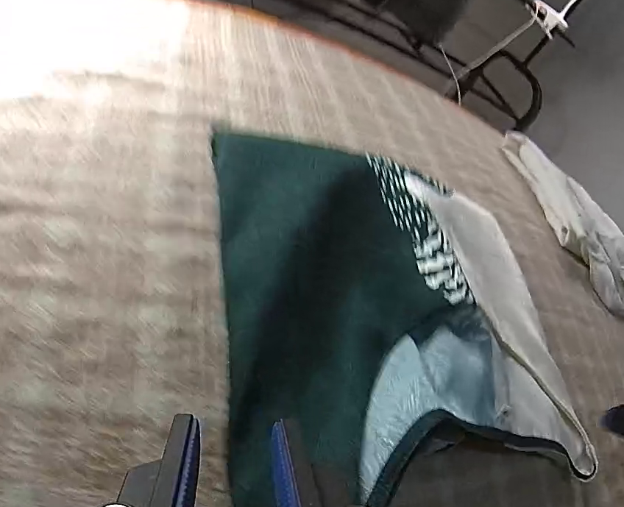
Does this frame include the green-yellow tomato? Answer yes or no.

no

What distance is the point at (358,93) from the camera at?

16.8 inches

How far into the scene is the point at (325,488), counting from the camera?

3.3 inches

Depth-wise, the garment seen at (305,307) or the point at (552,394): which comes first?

the garment seen at (305,307)

